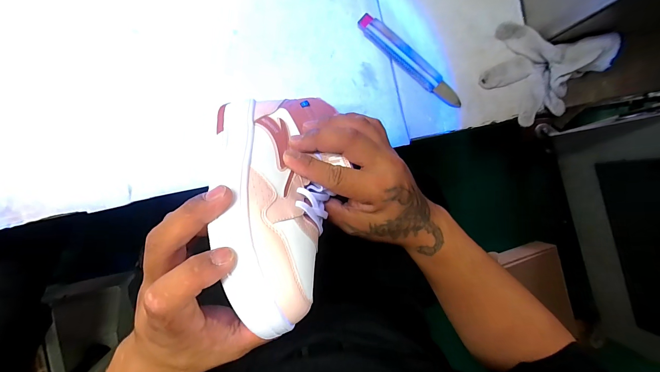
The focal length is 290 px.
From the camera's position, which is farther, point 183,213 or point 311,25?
point 311,25

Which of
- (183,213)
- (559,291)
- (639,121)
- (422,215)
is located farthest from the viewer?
(559,291)

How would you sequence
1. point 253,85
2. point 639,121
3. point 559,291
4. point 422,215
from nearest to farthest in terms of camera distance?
point 422,215
point 253,85
point 639,121
point 559,291

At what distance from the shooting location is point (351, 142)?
0.25 m

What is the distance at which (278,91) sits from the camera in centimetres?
37.0

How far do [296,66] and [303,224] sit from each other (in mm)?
235

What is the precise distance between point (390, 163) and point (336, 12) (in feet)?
0.77

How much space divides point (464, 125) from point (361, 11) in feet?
0.66

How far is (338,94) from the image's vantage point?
1.234ft

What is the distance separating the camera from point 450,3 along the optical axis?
38.8 cm

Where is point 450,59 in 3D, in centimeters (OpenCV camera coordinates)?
(16.0, -16.6, 38.9)

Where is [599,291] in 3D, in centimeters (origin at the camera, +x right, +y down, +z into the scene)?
(100.3, 39.0, 109.5)

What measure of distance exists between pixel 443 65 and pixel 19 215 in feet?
1.76

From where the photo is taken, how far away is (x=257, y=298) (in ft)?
0.60

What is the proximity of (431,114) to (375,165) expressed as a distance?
0.595 ft

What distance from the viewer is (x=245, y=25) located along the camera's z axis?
36.3cm

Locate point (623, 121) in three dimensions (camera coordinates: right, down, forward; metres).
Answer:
(0.825, -0.180, 0.829)

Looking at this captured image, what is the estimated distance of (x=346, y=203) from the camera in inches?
11.56

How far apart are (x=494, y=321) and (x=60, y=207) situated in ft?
1.63

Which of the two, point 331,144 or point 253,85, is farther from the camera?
point 253,85

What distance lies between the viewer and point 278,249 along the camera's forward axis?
0.19 metres

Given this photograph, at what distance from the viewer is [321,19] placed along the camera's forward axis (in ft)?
1.22

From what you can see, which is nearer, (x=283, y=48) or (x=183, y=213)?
(x=183, y=213)
